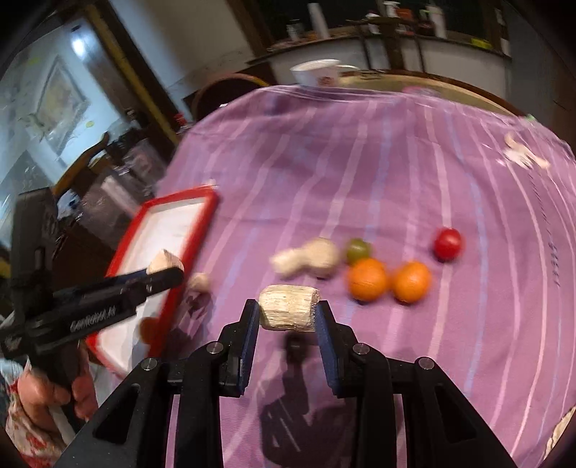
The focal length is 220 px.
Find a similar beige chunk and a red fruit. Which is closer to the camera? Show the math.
Similar beige chunk: at (288, 306), depth ≈ 11.7 cm
Red fruit: at (447, 243), depth ≈ 15.3 cm
Compare the depths: 11.7 < 15.3
Closer to the camera: similar beige chunk
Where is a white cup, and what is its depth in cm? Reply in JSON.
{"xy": [318, 73], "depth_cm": 34.4}
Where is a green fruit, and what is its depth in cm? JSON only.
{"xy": [357, 250], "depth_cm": 18.6}
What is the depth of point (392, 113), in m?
0.300
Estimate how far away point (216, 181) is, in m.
0.365
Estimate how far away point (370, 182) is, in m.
0.245
